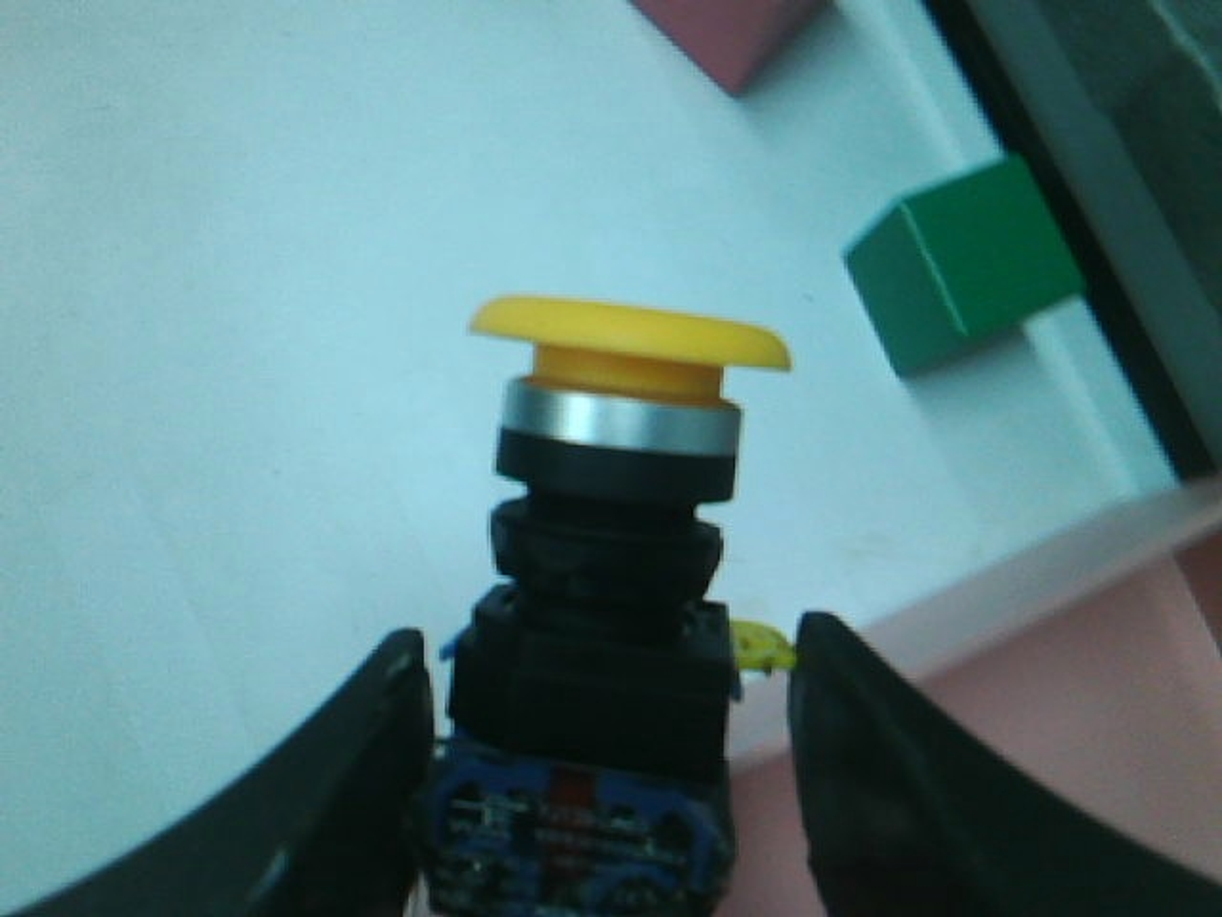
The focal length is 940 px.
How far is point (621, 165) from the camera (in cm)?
34.3
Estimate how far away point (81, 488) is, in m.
0.301
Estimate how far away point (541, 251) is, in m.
0.334
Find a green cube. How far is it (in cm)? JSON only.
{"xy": [969, 256], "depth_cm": 29.8}
